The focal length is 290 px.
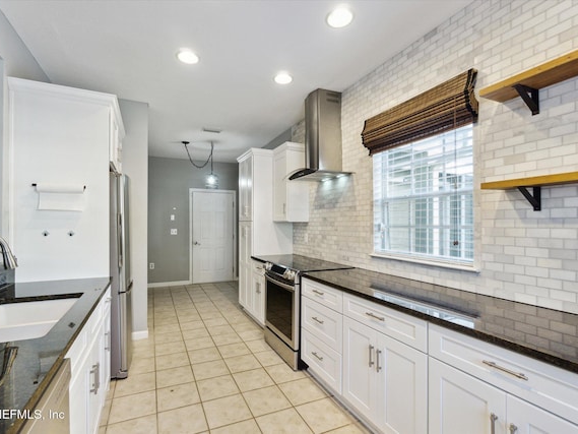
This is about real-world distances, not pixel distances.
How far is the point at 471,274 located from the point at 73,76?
374 centimetres

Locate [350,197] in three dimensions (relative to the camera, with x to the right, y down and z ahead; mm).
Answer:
(626, -197, 2988)

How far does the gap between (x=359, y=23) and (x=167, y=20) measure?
4.39 feet

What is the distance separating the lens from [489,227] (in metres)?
1.75

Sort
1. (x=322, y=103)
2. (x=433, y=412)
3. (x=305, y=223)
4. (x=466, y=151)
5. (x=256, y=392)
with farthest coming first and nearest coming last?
(x=305, y=223) > (x=322, y=103) > (x=256, y=392) > (x=466, y=151) > (x=433, y=412)

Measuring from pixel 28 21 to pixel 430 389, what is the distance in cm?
337

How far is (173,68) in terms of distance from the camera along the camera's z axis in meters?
2.60

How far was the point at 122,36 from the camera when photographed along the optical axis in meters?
2.12

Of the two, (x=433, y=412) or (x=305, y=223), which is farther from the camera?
(x=305, y=223)

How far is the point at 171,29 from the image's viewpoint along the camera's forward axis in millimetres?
2075

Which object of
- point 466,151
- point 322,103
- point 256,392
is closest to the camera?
point 466,151

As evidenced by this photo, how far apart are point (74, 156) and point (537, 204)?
9.77 ft

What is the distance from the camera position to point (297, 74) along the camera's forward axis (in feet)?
9.04

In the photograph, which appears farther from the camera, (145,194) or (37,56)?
(145,194)

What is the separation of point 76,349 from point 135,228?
2.23m

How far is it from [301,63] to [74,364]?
2619 mm

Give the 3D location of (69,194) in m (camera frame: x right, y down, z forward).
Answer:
(-1.65, -0.17, 2.11)

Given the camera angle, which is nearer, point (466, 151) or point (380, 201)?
point (466, 151)

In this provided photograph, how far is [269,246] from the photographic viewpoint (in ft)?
13.4

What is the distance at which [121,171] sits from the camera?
3.12 metres

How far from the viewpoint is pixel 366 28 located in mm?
2121

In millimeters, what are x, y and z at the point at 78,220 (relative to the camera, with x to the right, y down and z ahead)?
(-1620, 23, 2166)

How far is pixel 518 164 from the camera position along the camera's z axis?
5.35 feet
